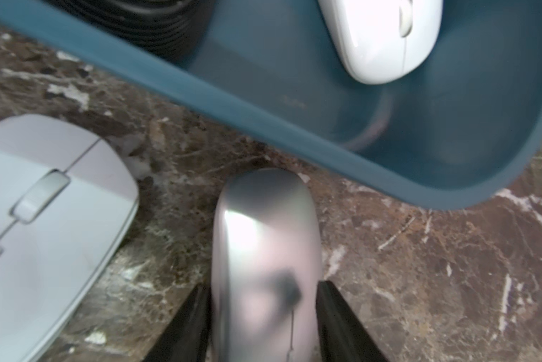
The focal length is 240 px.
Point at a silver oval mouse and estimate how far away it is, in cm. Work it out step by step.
Pixel: (267, 268)
Endpoints: (212, 271), (322, 271)
Apparent span = 322 - 212 = 110 px
True span ≈ 4.7 cm
Depth = focal length · true span / apparent span = 240 · 4.7 / 110 = 10.3 cm
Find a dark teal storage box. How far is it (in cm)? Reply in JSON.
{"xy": [265, 77], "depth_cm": 12.0}
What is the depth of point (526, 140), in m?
0.077
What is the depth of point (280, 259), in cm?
9.5
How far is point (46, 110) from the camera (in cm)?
9.8
